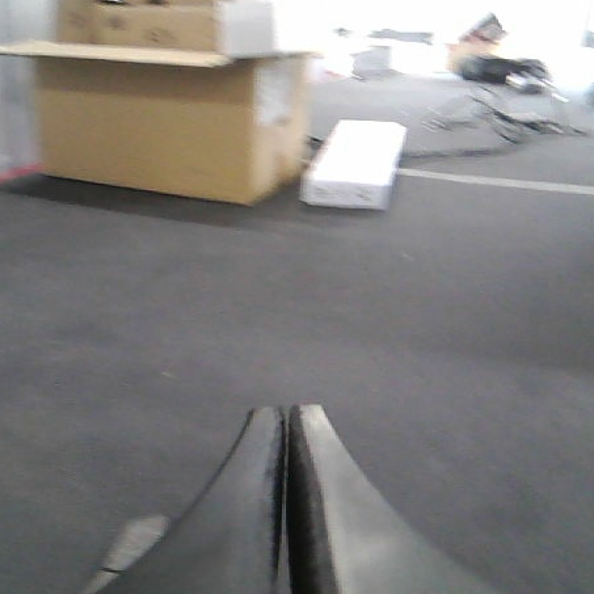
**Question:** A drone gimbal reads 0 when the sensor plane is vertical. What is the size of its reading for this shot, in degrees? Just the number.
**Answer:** 25

